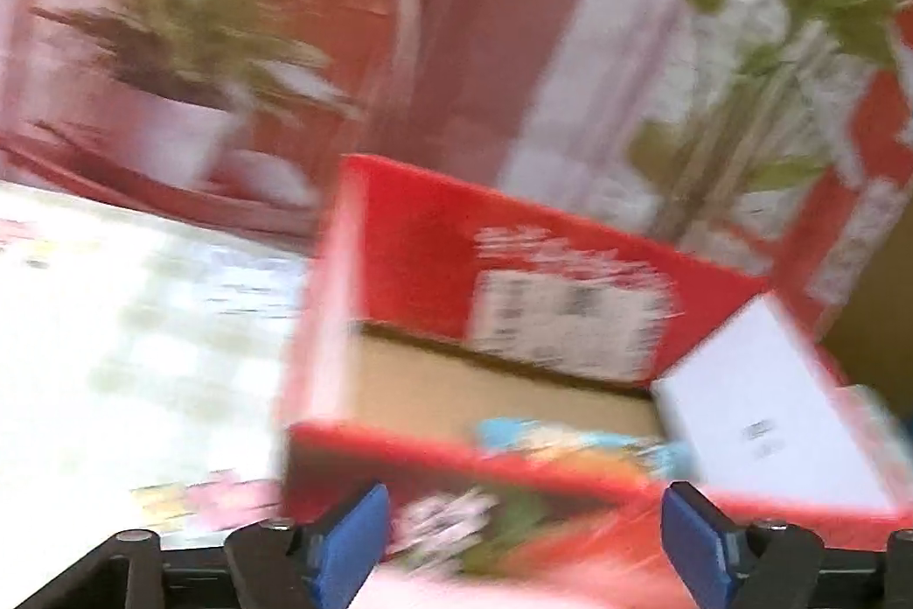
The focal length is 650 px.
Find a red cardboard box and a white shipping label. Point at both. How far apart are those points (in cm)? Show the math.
Red cardboard box: at (458, 305), depth ≈ 42.9 cm
White shipping label: at (589, 329), depth ≈ 45.2 cm
Offset across the image ≈ 9.0 cm
Depth offset = 45.2 - 42.9 = 2.3 cm
Straight-line distance = √(offset across the image² + depth offset²) = √(9.0² + 2.3²) = 9.3 cm
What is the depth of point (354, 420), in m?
0.367
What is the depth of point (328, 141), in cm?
54.9
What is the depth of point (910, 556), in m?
0.082
